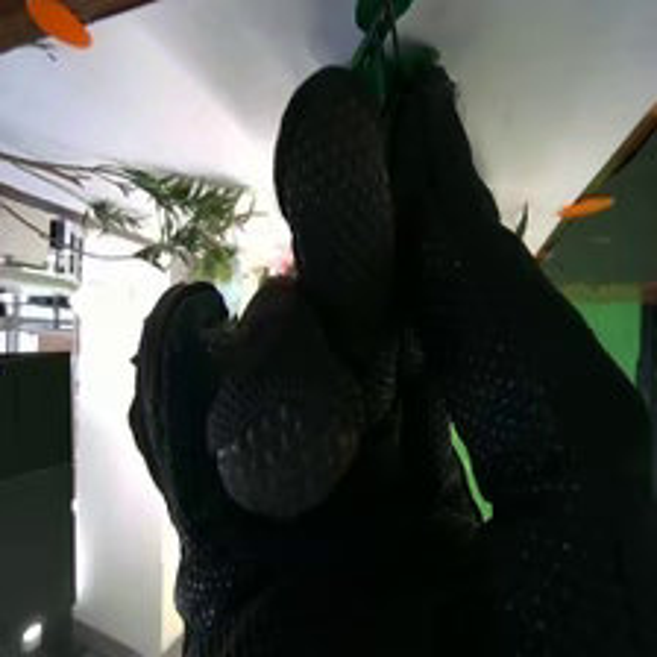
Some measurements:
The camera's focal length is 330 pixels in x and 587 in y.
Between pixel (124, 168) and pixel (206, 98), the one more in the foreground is pixel (206, 98).
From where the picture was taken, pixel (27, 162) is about 158 mm away.
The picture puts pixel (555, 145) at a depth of 120 mm.
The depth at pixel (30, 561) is 742 mm.
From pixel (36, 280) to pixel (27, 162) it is 649 mm.
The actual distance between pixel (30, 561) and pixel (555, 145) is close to 1037 mm.
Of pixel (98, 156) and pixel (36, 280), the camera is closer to pixel (98, 156).
